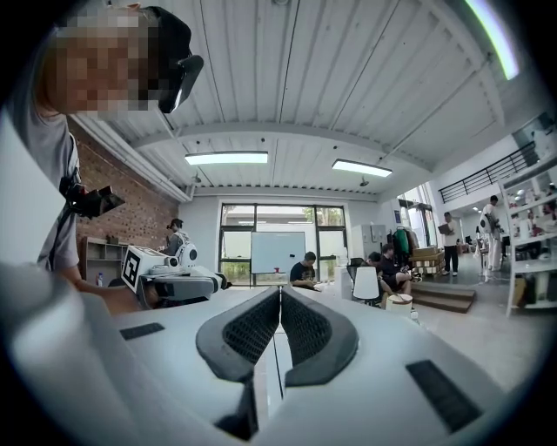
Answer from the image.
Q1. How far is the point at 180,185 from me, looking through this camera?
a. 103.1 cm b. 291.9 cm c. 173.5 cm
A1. b

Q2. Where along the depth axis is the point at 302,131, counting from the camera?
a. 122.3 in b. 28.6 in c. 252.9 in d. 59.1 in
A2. d

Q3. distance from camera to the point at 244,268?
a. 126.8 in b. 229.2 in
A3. a

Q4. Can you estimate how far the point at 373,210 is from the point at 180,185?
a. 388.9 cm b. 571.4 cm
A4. b

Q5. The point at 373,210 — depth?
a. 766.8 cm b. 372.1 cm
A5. b

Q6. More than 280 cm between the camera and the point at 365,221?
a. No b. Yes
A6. b

